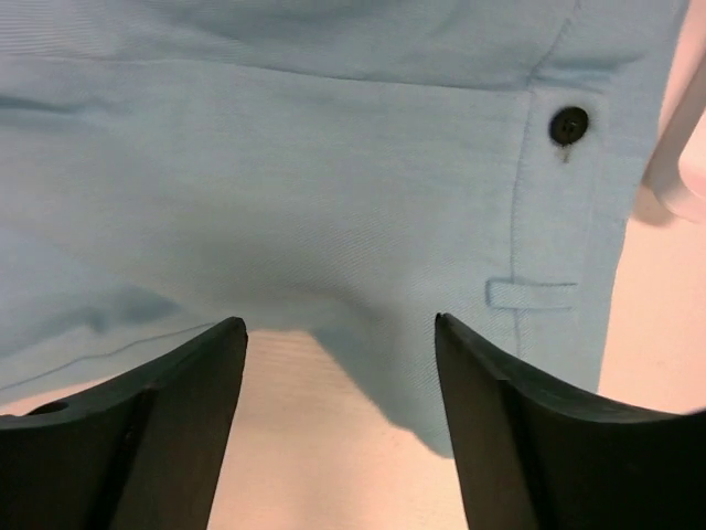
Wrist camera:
Estimate the distance between the camera and the dark button @ (568, 124). [mm] Roughly is fine.
Depth: 219 mm.
Check the photo: how much farther is pixel (248, 244) than pixel (33, 454)? [mm] Roughly is fine.
Pixel (248, 244) sits 177 mm further back.
At what distance from the camera does pixel (215, 142) appear? [mm] Roughly is fine.
217 mm.
Can you tell me whether pixel (295, 431) or pixel (595, 30) is closer to the camera?
It looks like pixel (595, 30) is nearer.
How far from the camera would you say pixel (642, 172) is? [mm] Roughly is fine.
227 mm.
Quick one: depth of pixel (350, 361)? [mm] Roughly is fine.
I'd estimate 244 mm.
